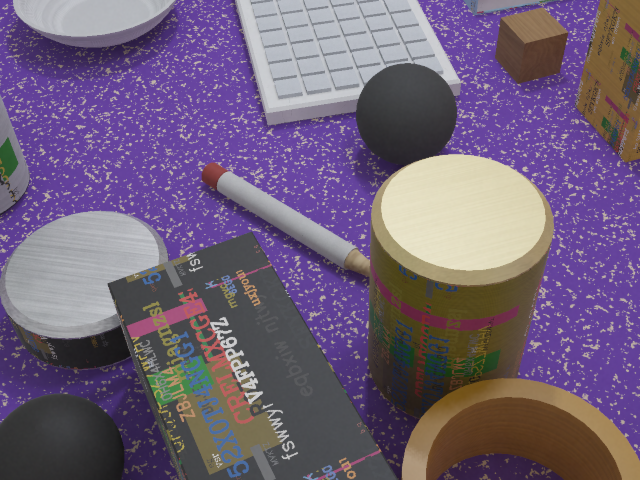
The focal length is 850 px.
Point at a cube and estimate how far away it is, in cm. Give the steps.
Location: (531, 45)
Opposite edges: (495, 54), (567, 36)
Span in the image = √((567 - 495)² + (54 - 36)²) = 74 px
Real span ≈ 5.0 cm
Distance = focal length · real span / span in the image = 850 · 5.0 / 74 = 57.4 cm
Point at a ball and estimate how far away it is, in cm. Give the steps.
Location: (406, 113)
Opposite edges: (358, 128), (454, 97)
Span in the image = √((454 - 358)² + (128 - 97)²) = 101 px
Real span ≈ 5.9 cm
Distance = focal length · real span / span in the image = 850 · 5.9 / 101 = 49.7 cm
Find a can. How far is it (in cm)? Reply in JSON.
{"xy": [452, 276], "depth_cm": 32.4}
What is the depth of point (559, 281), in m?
0.460
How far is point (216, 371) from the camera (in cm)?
34.3
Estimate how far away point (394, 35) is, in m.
0.591
